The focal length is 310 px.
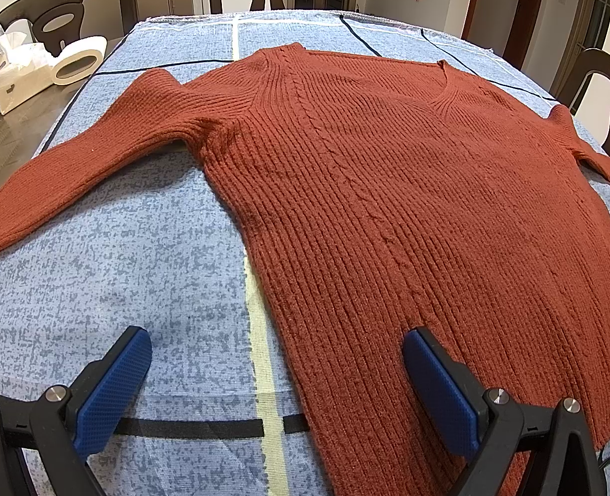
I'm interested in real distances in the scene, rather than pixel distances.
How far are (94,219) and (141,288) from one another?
5.4 centimetres

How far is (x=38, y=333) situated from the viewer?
0.093 m

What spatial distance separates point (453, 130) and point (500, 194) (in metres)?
0.071

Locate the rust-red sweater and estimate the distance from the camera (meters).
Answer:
[403,206], 0.149 meters

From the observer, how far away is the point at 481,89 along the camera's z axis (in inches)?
11.05

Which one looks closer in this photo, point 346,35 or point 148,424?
point 148,424

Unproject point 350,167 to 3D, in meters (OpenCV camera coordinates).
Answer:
(0.025, -0.044, 0.165)

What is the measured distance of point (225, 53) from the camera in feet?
0.906

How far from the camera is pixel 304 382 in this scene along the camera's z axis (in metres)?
0.098

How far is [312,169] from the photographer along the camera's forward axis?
0.158m

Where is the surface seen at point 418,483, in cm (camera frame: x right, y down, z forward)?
(4.2, 8.2, 7.8)

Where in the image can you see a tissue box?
(23, 74)

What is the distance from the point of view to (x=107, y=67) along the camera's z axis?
0.793ft

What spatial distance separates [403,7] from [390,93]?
281.2cm

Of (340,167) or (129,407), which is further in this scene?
(340,167)

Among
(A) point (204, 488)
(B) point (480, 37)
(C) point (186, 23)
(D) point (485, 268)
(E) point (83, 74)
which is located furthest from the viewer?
(B) point (480, 37)

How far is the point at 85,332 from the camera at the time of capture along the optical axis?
9.9 centimetres

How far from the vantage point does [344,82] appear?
9.12 inches

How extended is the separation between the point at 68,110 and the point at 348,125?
0.792ft
